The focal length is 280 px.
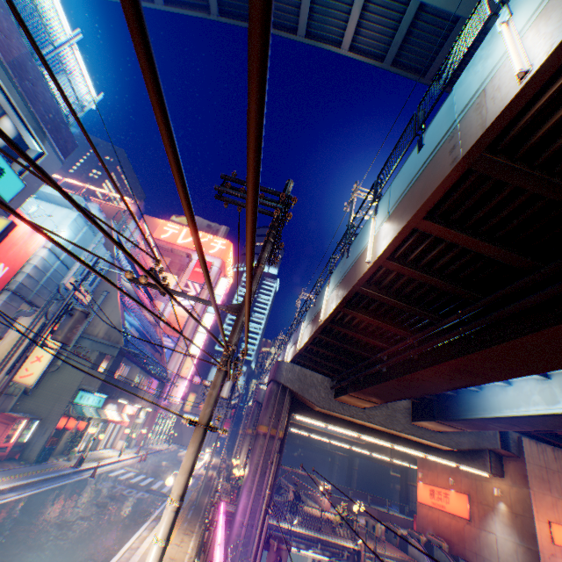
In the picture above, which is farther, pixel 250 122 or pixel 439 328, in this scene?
pixel 439 328

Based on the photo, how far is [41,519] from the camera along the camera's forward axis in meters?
10.2

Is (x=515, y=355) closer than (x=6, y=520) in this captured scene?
Yes

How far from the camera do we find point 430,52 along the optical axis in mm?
15844

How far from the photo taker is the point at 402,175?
787cm

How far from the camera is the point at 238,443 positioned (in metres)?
48.2

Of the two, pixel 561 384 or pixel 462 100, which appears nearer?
pixel 462 100

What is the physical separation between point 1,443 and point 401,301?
20226 mm

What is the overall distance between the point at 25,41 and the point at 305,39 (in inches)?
548

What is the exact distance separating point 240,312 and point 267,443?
14998 mm

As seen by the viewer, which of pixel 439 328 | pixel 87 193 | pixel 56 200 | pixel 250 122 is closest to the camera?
pixel 250 122

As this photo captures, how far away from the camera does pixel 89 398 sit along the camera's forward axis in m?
19.2

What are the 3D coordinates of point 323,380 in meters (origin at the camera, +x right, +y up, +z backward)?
(2.90, -6.79, -19.14)

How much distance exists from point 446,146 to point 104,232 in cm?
649

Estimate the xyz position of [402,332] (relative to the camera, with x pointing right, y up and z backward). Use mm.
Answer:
(4758, -2010, -10992)

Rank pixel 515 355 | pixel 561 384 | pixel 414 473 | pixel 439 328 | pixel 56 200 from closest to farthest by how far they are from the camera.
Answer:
pixel 515 355
pixel 439 328
pixel 561 384
pixel 56 200
pixel 414 473

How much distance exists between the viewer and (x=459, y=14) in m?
13.1

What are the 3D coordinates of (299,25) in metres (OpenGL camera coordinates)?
(1.08, 14.60, -16.03)

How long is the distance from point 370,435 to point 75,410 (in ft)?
62.7

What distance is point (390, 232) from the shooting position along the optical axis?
297 inches

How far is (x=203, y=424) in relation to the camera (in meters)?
4.40

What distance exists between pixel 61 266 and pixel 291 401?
16.2 metres

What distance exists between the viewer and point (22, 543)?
333 inches
